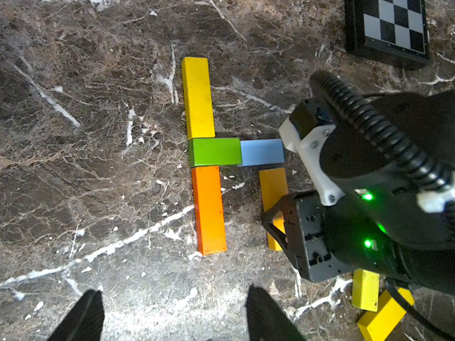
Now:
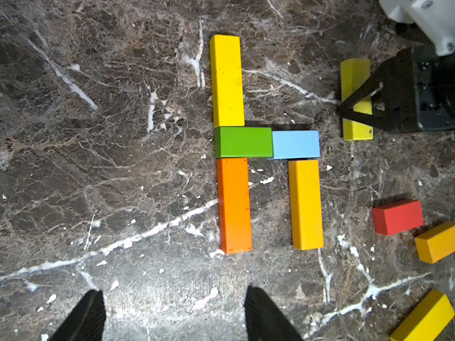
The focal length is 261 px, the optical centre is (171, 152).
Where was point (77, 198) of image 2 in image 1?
[62, 209]
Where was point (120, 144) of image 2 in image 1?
[102, 157]
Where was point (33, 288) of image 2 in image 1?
[21, 296]
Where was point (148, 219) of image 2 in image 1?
[129, 226]
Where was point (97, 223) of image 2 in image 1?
[81, 231]
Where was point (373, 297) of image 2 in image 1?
[341, 290]
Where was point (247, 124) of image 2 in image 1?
[217, 135]
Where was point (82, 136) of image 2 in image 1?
[66, 151]
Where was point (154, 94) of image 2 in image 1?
[132, 111]
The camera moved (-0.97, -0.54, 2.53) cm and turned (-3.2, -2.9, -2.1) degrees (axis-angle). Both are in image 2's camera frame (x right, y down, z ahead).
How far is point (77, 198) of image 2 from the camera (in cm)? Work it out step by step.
Match in image 1: (62, 209)
Lens distortion: small
Without the rotation = (62, 209) rotated by (3.2, 2.9, 2.1) degrees = (77, 189)
Shift in y = 189 − 198 = -9 px, too small to triangulate
Depth by eye ≈ 24.0 cm
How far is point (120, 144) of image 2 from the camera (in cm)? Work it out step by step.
Match in image 1: (102, 157)
Lens distortion: small
Without the rotation = (102, 157) rotated by (3.2, 2.9, 2.1) degrees = (116, 140)
Shift in x = 116 − 120 = -4 px, too small to triangulate
Depth by eye ≈ 25.3 cm
